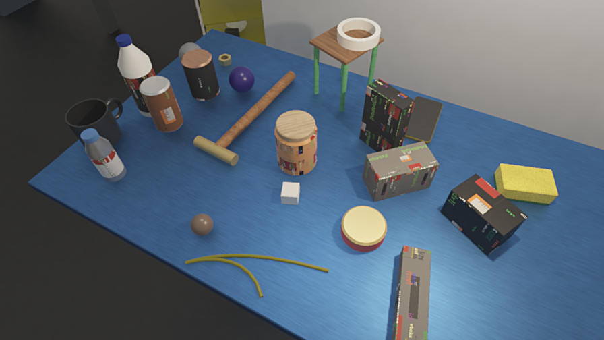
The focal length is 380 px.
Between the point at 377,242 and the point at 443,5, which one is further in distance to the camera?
the point at 443,5

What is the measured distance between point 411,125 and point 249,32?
4.663 ft

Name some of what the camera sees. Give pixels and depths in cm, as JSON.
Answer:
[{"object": "box", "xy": [399, 171], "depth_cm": 72.8}, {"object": "can", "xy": [201, 74], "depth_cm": 91.0}]

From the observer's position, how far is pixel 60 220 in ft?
5.501

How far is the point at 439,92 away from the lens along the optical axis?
1.306 metres

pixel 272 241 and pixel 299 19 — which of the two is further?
pixel 299 19

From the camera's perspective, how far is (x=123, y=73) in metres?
0.849

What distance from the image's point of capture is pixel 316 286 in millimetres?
672

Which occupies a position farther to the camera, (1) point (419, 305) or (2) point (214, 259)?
(2) point (214, 259)

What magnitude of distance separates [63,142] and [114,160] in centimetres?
145.6

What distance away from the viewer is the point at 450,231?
0.733 m

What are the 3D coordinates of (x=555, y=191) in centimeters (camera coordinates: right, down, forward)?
(49.4, 4.3, 73.9)

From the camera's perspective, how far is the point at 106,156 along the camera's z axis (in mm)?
767

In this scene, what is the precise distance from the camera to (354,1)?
1214mm

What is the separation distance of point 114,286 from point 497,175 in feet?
4.635

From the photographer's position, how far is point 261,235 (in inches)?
28.98

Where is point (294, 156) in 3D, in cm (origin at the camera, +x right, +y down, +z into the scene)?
(-1.4, -2.7, 76.7)

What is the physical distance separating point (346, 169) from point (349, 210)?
0.132 meters
